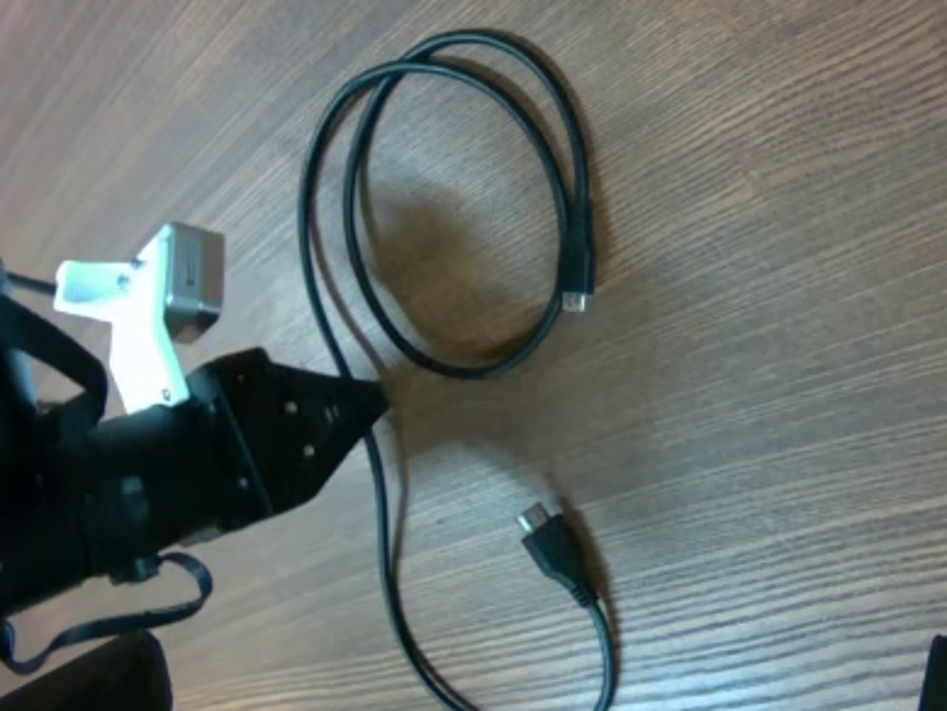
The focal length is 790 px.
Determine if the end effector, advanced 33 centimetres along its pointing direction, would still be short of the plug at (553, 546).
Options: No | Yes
No
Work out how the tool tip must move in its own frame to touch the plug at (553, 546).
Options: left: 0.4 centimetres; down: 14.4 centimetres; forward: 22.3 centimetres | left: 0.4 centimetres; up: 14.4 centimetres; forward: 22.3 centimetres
left: 0.4 centimetres; down: 14.4 centimetres; forward: 22.3 centimetres
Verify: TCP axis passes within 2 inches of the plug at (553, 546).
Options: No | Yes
No
